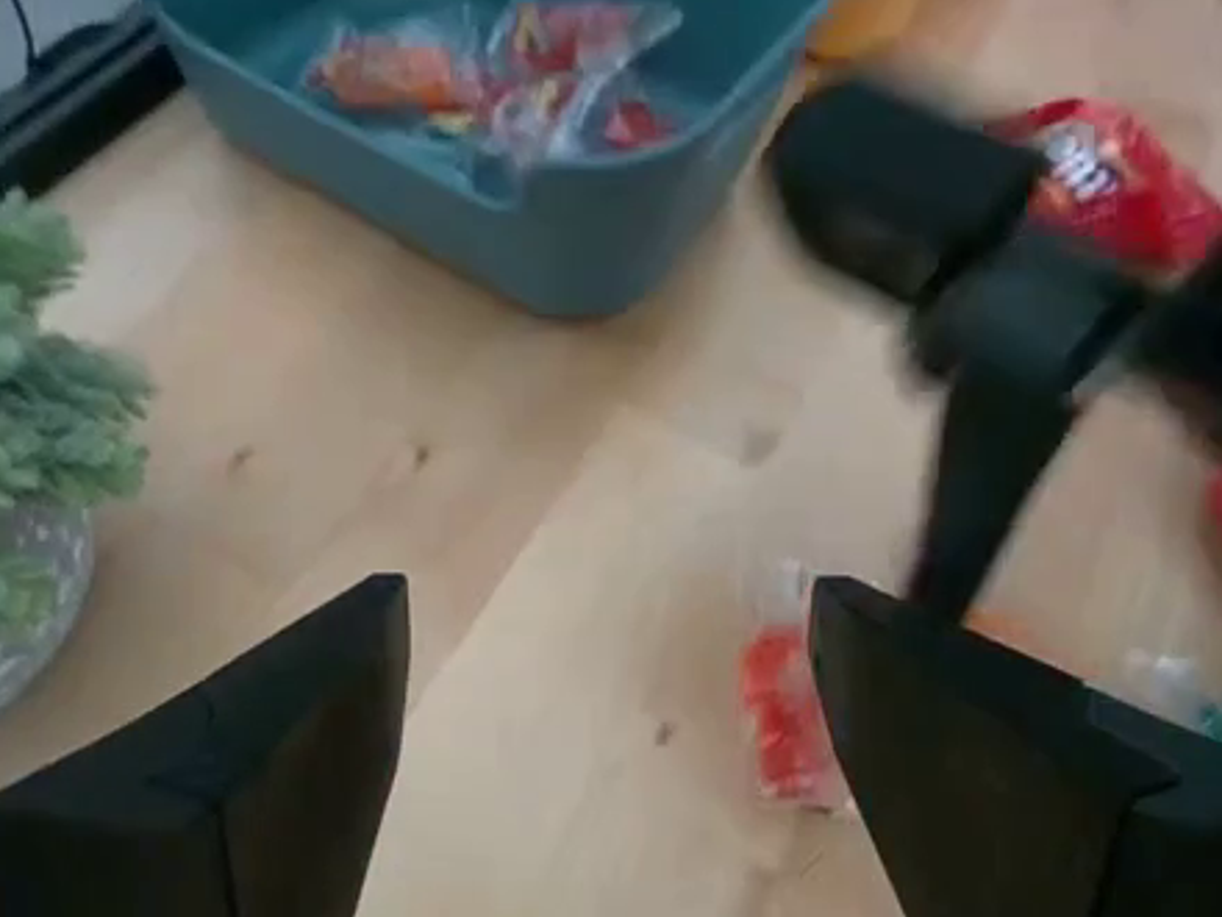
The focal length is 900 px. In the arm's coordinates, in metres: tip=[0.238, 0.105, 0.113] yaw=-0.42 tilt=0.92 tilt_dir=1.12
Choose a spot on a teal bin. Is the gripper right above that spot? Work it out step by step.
Teal bin: pixel (567, 234)
Going straight down, the gripper lands at: (566, 816)
Offset right in the picture ≈ -0.002 m
Offset up in the picture ≈ 0.137 m
Picture right, in the arm's axes = (cos(yaw), sin(yaw)) = (cos(-0.42), sin(-0.42)) = (0.913, -0.408)
Picture up, in the arm's axes = (-sin(yaw), cos(yaw)) = (0.408, 0.913)
Move = offset right × picture right + offset up × picture up = -0.002 × (0.913, -0.408) + 0.137 × (0.408, 0.913) = (0.054, 0.126) m
Target = tip + move = (0.238, 0.105) + (0.054, 0.126) = (0.292, 0.231) m
Distance to move = √(0.054² + 0.126²) = 0.137 m
Lined up (within 0.02 m)? 0.137 ≥ 0.02, so no
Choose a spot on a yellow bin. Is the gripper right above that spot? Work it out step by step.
Yellow bin: pixel (862, 26)
Going straight down, the gripper lands at: (566, 816)
Offset right in the picture ≈ 0.114 m
Offset up in the picture ≈ 0.283 m
Picture right, in the arm's axes = (cos(yaw), sin(yaw)) = (cos(-0.42), sin(-0.42)) = (0.913, -0.408)
Picture up, in the arm's axes = (-sin(yaw), cos(yaw)) = (0.408, 0.913)
Move = offset right × picture right + offset up × picture up = 0.114 × (0.913, -0.408) + 0.283 × (0.408, 0.913) = (0.220, 0.212) m
Target = tip + move = (0.238, 0.105) + (0.220, 0.212) = (0.458, 0.317) m
Distance to move = √(0.220² + 0.212²) = 0.306 m
Lined up (within 0.02 m)? 0.306 ≥ 0.02, so no
